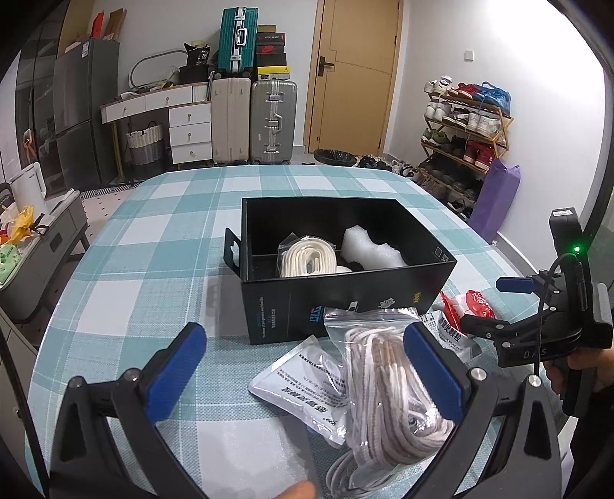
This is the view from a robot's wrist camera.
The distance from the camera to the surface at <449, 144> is 131 cm.
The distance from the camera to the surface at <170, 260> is 25 cm.
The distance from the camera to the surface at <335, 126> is 217 cm.
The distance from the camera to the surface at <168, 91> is 121 cm.
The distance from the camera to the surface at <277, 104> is 150 cm.
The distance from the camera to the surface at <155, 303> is 20 cm.
